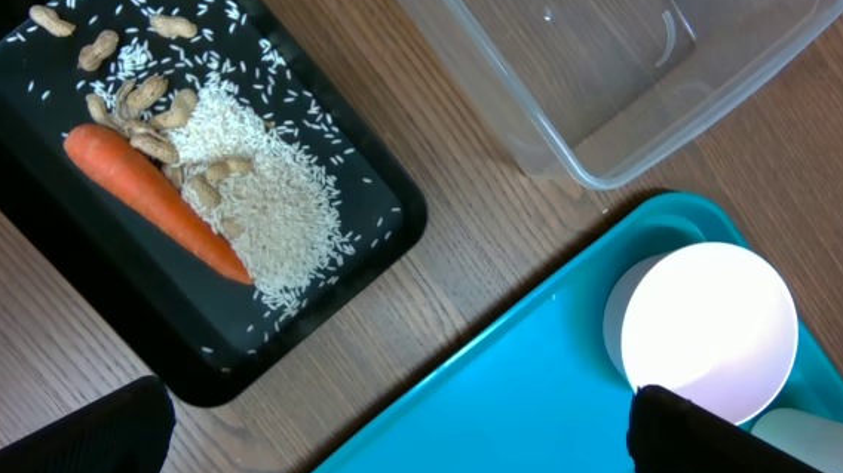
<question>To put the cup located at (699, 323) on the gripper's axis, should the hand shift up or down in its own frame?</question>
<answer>down</answer>
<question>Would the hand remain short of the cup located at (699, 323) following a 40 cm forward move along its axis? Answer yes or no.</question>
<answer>no</answer>
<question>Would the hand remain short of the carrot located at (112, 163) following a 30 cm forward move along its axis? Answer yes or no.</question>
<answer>no</answer>
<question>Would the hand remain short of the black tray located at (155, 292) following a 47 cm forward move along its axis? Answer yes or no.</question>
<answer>no</answer>
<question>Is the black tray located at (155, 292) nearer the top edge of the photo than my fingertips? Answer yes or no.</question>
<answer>yes</answer>
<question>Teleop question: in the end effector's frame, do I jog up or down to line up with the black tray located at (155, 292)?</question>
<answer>down</answer>
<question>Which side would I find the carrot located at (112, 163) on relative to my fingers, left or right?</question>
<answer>left</answer>
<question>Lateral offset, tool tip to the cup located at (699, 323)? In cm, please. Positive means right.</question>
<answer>20.7</answer>
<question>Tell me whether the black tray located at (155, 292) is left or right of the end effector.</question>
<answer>left</answer>
